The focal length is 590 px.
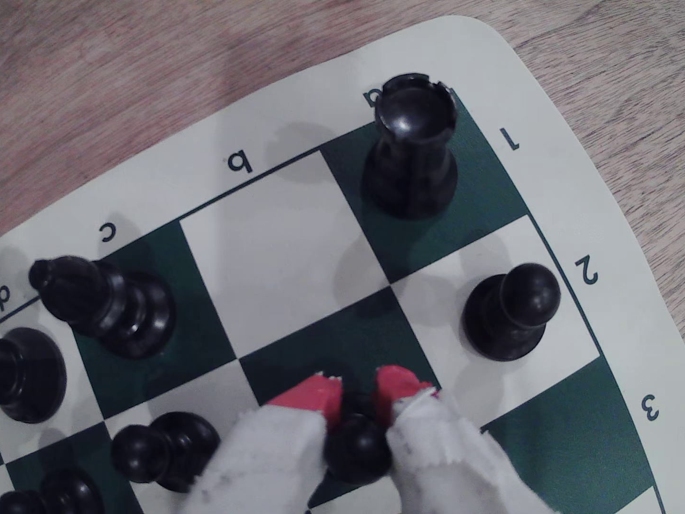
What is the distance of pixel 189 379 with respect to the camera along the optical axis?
0.420 feet

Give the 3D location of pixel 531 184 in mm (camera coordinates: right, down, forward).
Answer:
(45, -18, 134)

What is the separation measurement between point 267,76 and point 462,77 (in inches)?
2.01

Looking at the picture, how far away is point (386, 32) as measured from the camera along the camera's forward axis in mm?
149

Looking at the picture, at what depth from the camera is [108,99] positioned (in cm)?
15.1

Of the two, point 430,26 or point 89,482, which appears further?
point 430,26

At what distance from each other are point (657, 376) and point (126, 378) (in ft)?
0.42

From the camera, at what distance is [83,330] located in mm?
107

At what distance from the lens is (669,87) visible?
0.14 meters

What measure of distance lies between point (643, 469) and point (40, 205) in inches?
6.79

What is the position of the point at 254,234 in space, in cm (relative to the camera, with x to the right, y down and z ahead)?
(-2.0, -0.5, 13.6)

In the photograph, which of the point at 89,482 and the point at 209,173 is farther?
the point at 209,173

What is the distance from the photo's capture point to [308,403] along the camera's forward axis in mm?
96

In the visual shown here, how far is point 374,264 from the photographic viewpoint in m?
0.13

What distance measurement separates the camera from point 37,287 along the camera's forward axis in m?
0.09

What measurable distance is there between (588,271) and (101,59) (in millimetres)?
148

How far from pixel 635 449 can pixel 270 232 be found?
0.10m

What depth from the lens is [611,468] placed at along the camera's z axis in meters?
0.12

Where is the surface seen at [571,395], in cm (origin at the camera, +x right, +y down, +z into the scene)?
(5.2, 3.1, 12.1)

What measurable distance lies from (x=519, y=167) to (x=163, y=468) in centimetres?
10.4
